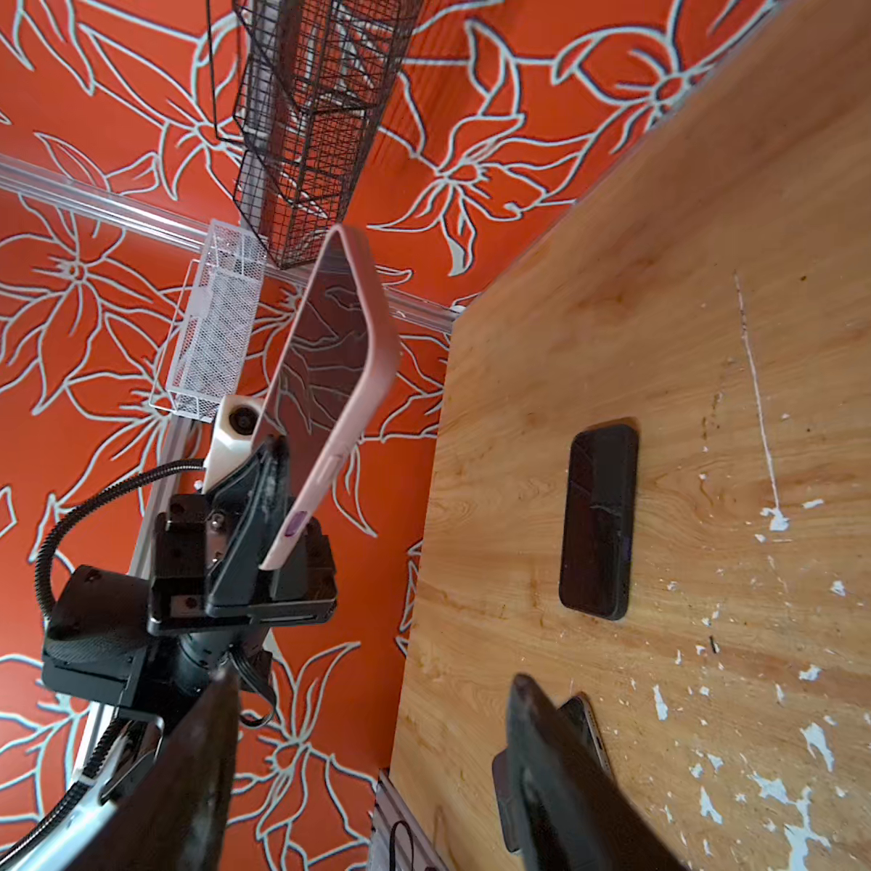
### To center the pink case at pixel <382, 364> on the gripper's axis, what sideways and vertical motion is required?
0.005 m right, 0.034 m up

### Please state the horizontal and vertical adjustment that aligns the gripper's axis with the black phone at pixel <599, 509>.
0.198 m right, 0.163 m down

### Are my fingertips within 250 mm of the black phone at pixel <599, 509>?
nope

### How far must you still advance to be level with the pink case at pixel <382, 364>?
roughly 0.082 m

